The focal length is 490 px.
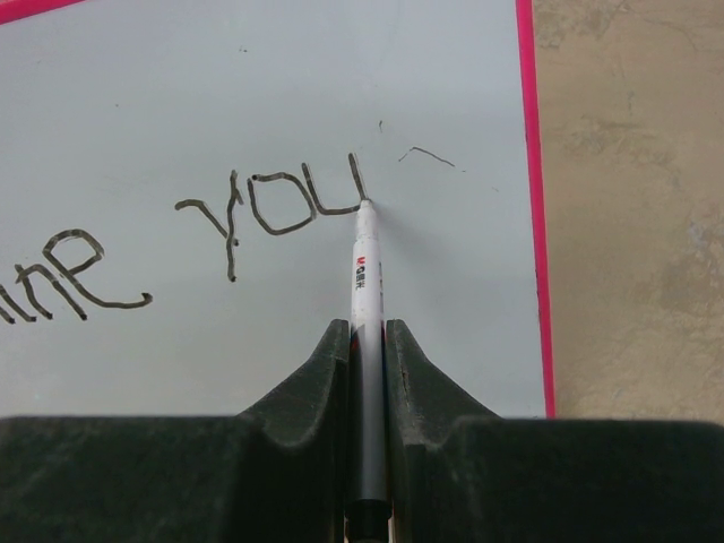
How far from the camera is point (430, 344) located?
0.238 metres

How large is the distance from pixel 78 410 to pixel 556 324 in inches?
11.94

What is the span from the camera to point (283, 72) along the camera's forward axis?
169 millimetres

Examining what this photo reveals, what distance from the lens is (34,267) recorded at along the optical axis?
0.191 m

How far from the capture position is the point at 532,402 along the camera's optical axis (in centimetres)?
27.0

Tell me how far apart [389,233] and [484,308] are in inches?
2.47

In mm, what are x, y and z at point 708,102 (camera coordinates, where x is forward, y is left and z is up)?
(402, -291, 142)

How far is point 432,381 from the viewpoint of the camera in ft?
0.309

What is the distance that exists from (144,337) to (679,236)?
1.231ft

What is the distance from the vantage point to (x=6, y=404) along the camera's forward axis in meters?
0.220

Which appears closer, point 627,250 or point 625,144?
point 627,250

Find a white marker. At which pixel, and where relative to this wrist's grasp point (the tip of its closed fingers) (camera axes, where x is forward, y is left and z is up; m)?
[368,283], offset (-0.002, 0.000, 0.014)

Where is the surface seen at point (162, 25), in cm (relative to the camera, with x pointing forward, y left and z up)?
(15.7, 6.3, 7.8)

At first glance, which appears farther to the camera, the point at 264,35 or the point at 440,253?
the point at 440,253

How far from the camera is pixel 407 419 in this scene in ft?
0.247

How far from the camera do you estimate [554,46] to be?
1.427 feet

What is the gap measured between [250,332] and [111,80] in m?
0.111
